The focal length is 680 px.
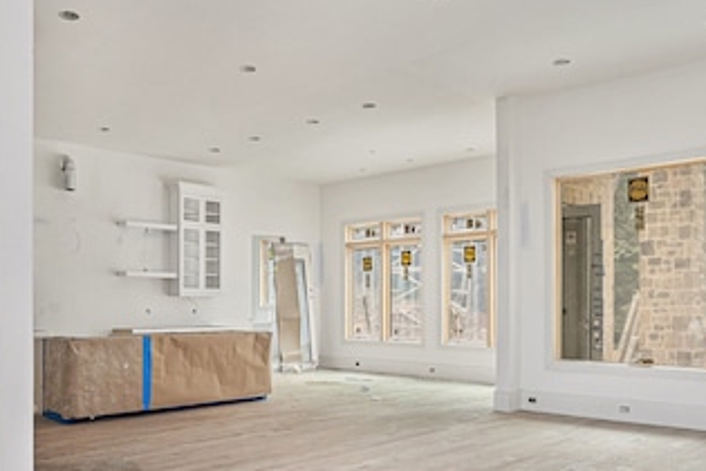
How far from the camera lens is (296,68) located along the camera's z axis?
6168 mm

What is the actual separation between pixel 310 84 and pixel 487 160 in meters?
3.91

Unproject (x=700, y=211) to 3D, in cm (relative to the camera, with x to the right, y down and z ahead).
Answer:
(302, -17, 612)

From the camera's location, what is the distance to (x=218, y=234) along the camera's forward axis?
10.1 m

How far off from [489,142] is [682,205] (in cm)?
308

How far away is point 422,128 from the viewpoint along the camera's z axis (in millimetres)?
8225

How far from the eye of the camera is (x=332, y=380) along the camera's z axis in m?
9.59

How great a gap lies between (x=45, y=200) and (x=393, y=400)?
16.5ft

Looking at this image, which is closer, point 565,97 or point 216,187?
point 565,97

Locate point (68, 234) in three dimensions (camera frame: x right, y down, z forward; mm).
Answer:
(-3688, 13, 8696)

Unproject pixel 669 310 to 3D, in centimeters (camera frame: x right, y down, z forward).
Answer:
(286, 71, 623)

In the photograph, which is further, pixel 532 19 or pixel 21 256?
pixel 532 19

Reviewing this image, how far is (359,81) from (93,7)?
2.47 metres

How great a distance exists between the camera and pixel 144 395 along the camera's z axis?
642cm

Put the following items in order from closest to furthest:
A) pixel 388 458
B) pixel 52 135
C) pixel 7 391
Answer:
pixel 7 391, pixel 388 458, pixel 52 135

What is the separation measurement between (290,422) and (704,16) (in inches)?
179

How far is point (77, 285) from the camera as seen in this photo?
28.5 ft

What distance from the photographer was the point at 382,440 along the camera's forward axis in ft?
17.0

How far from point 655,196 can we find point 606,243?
2.04ft

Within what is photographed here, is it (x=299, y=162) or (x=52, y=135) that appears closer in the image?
(x=52, y=135)

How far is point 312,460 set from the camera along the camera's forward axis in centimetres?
447

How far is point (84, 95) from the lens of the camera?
6.87 m

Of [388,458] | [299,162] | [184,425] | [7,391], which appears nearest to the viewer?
[7,391]
